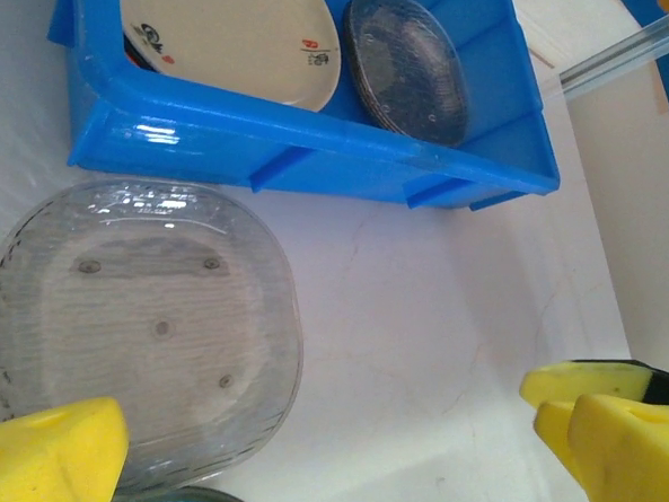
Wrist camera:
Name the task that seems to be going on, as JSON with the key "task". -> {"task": "sorting or stacking dishes"}
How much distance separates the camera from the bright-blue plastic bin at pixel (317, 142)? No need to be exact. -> Roughly 202 mm from the viewpoint.
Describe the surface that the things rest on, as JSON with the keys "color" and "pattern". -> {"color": "white", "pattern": "faint marble-like veins"}
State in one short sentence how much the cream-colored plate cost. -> The photo doesn't show what the cream-colored plate cost, so I can't tell.
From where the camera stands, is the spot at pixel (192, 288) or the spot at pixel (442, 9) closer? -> That would be the spot at pixel (192, 288).
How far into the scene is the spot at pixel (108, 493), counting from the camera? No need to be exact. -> I'd say 89 mm.
